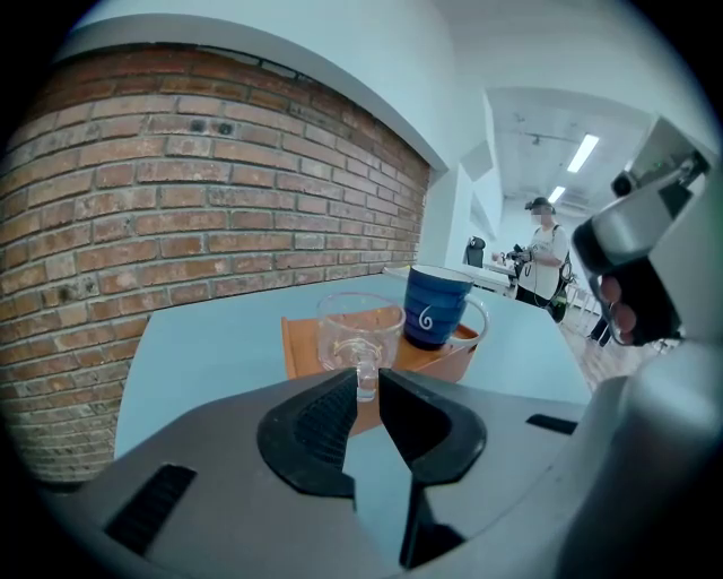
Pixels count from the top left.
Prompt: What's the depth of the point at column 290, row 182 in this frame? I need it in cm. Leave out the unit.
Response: 42.8

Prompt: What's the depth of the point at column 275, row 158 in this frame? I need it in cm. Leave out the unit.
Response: 37.2

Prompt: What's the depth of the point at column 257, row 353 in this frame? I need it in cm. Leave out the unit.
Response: 23.7

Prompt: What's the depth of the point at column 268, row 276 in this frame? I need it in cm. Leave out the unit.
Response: 46.7

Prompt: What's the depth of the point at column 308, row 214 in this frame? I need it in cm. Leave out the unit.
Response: 50.3

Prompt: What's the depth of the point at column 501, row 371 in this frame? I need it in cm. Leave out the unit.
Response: 24.2

